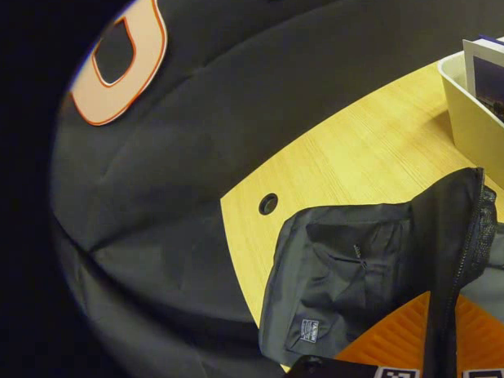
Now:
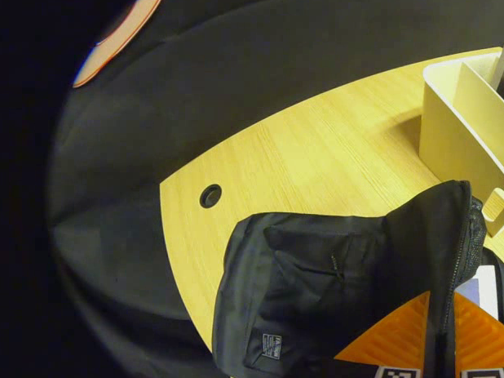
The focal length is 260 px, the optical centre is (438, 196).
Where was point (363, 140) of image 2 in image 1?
[401, 137]
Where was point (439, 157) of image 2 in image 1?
[471, 143]
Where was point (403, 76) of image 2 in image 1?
[432, 72]
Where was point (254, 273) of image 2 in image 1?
[298, 264]
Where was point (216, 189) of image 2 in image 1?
[273, 197]
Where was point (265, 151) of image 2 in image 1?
[314, 158]
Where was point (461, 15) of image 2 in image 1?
[471, 5]
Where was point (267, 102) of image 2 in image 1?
[308, 115]
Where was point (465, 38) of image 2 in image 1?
[484, 27]
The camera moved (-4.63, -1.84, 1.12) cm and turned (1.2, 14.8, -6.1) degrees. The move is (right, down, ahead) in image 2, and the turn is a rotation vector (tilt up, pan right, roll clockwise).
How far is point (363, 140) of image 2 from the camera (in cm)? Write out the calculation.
Match in image 1: (401, 137)
Lens distortion: too large to triangulate
Estimated depth ≈ 48.9 cm
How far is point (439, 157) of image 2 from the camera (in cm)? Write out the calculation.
Match in image 1: (471, 143)
Lens distortion: too large to triangulate
Estimated depth ≈ 41.4 cm
